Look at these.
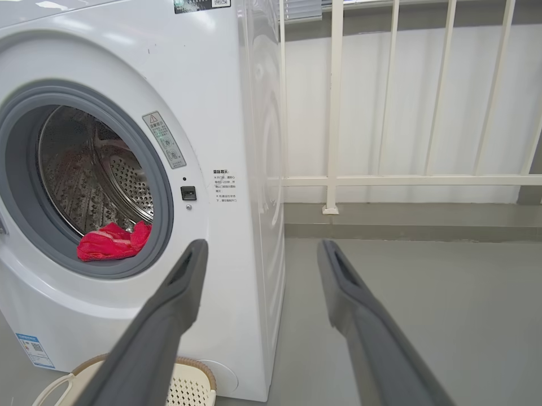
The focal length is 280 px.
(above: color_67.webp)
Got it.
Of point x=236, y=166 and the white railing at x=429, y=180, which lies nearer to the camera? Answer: Point x=236, y=166
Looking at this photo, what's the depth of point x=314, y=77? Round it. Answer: 107 centimeters
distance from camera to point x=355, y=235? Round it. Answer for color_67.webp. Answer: 114 centimeters
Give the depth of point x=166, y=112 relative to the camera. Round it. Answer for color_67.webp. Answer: 36 centimeters
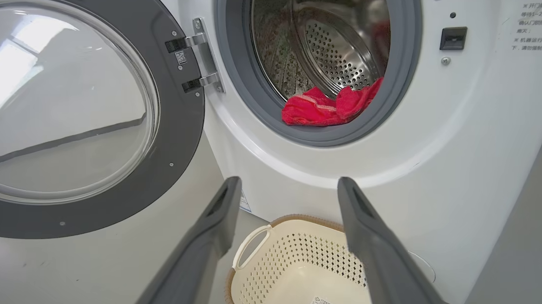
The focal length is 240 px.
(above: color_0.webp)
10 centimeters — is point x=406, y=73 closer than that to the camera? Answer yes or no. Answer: No
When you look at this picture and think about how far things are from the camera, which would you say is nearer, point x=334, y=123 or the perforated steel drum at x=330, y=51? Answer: Point x=334, y=123
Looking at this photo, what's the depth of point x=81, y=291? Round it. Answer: 63 centimeters
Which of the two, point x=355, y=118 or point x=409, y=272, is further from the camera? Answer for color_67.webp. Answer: Point x=355, y=118
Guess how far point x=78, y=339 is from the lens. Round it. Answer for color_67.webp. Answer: 54 centimeters
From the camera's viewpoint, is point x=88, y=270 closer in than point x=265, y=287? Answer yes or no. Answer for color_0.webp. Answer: No
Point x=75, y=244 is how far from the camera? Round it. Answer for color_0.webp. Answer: 77 centimeters
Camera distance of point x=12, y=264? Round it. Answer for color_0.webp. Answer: 75 centimeters
